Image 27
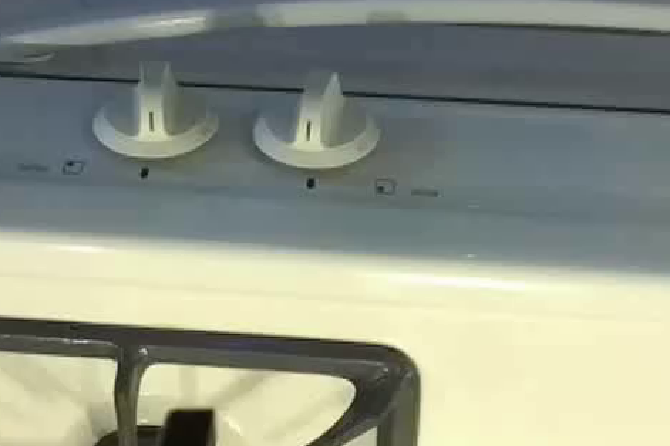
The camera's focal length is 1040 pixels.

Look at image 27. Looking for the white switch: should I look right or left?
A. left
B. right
A
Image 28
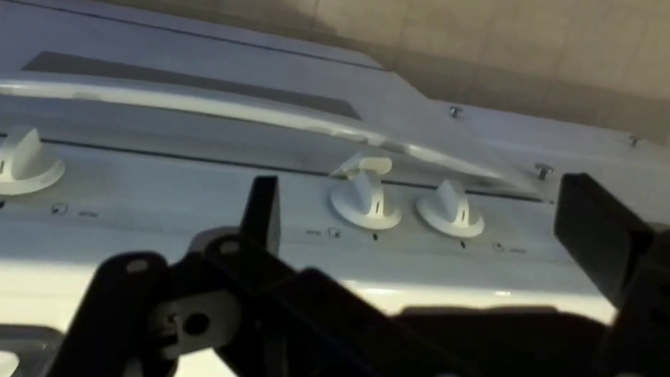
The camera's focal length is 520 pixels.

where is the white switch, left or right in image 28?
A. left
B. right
B
